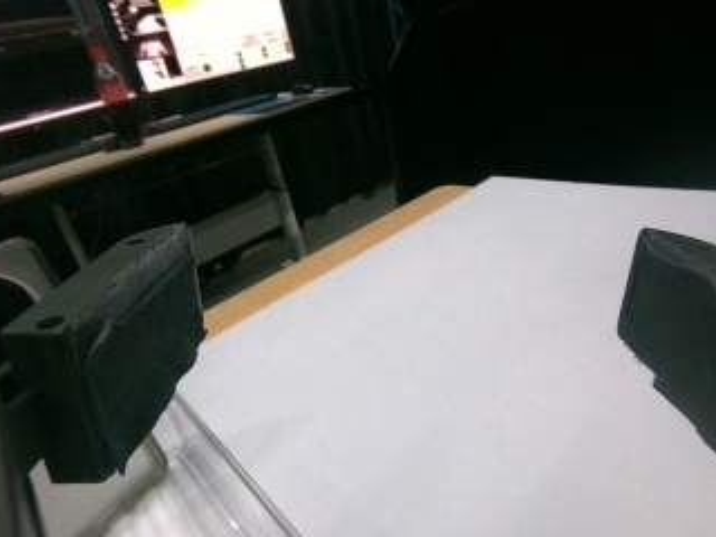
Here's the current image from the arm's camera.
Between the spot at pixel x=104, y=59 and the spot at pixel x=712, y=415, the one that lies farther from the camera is the spot at pixel x=104, y=59.
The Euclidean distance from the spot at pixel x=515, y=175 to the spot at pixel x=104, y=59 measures 1.2 metres.
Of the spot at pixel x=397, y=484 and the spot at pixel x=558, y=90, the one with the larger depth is the spot at pixel x=558, y=90.
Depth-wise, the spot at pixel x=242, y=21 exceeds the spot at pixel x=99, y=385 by 1.6 metres.
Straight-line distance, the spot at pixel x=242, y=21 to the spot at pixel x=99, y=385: 1.9 metres.
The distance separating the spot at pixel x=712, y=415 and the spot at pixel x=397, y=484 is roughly 0.2 metres.
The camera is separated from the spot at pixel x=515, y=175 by 1.5 metres.
